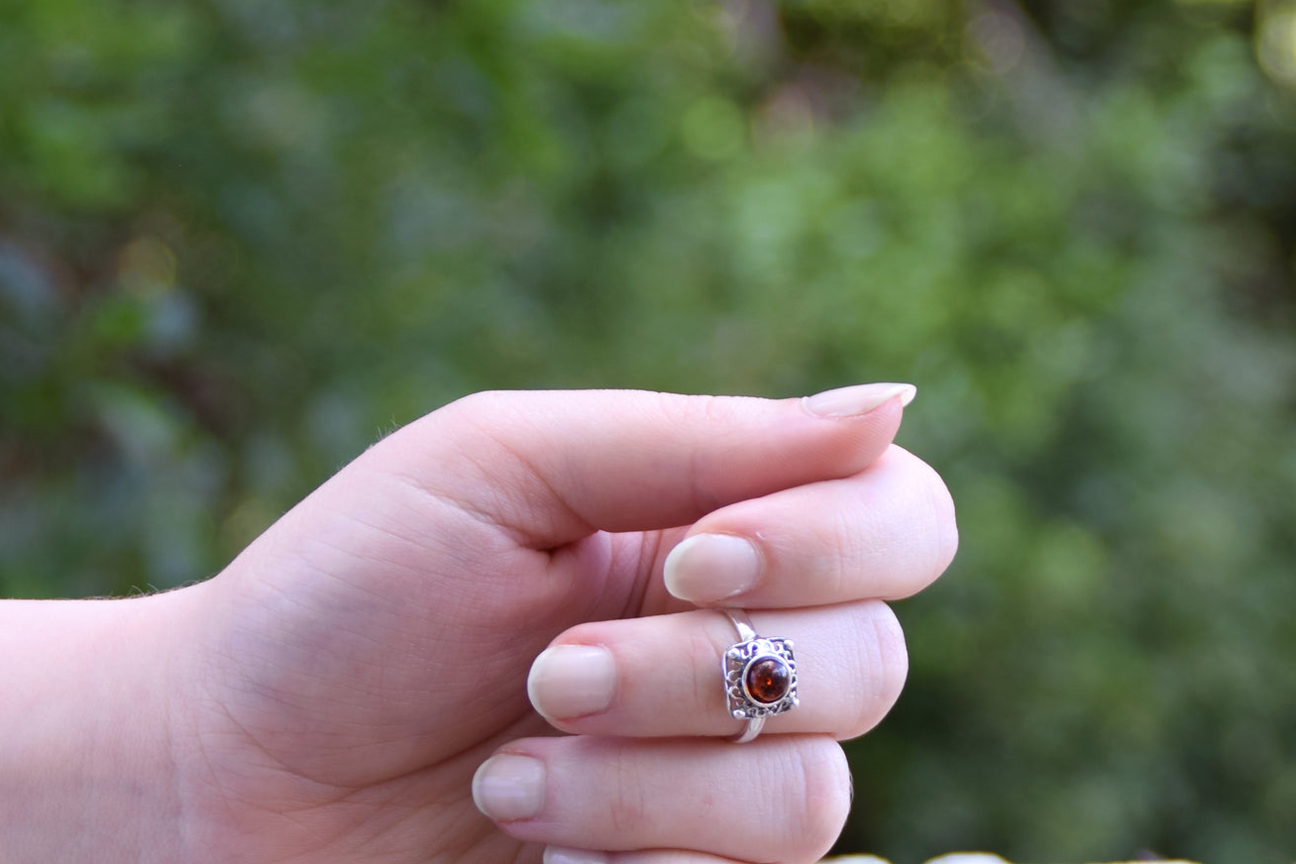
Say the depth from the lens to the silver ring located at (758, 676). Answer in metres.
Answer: ~0.307 metres
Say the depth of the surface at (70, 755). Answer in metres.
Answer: ~0.325 metres
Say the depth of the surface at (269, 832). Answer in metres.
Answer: ~0.325 metres
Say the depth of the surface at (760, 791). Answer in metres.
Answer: ~0.316 metres
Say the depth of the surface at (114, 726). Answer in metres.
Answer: ~0.327 metres
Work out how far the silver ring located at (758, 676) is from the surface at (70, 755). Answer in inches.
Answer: ~4.1 inches
